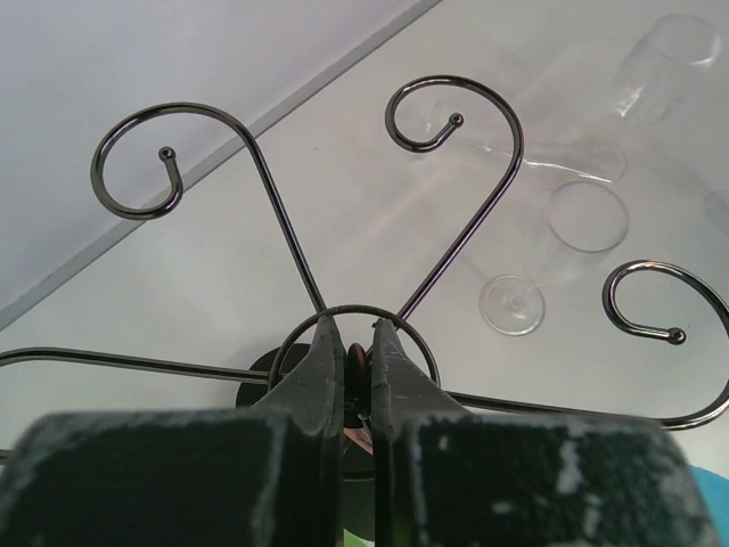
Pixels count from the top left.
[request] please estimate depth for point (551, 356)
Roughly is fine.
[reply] Somewhere near 47 cm.
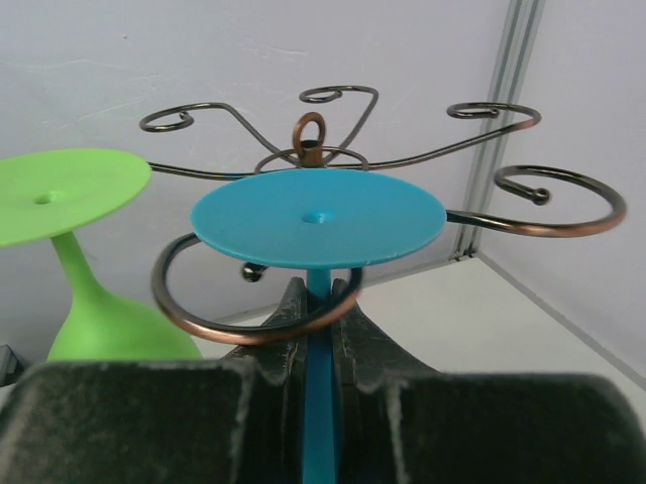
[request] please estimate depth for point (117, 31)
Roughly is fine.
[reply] Somewhere near 39 cm.
